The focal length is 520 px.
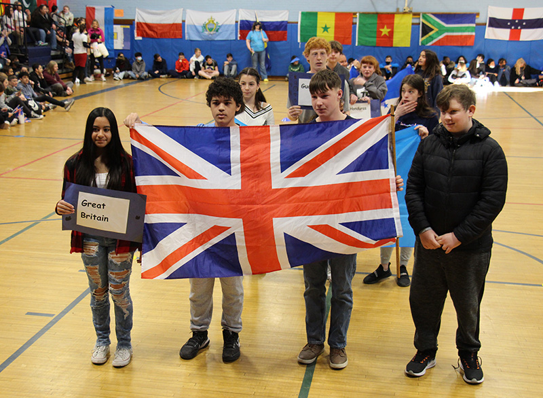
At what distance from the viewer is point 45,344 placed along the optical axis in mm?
3283

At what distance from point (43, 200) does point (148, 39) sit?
15.7m

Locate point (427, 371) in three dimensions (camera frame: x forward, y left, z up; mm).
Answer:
(3064, -920, -1021)

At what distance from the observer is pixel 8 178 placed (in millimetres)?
6812

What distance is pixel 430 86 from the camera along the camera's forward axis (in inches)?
211

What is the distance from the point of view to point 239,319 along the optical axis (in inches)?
128

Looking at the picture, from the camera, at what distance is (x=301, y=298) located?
3998 millimetres

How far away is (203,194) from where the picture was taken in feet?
9.84

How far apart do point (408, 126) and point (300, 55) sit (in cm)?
1675

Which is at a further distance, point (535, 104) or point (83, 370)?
point (535, 104)

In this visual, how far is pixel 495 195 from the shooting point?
264cm

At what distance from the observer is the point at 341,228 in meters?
3.00

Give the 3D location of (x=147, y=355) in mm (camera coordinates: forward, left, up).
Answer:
(3207, 766, -967)

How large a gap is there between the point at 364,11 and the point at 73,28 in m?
10.3

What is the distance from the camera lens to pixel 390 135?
10.2ft

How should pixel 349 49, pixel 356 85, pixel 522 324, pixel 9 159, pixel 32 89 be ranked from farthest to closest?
pixel 349 49 → pixel 32 89 → pixel 9 159 → pixel 356 85 → pixel 522 324

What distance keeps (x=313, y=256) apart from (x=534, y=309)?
6.21 ft

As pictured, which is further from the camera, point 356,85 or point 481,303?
point 356,85

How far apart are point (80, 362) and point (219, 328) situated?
90 centimetres

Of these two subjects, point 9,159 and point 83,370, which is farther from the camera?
point 9,159

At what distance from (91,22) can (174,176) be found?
61.7 ft

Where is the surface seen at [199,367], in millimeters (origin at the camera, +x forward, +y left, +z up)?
(3094, 427, -1002)

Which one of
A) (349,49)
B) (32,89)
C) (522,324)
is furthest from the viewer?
(349,49)
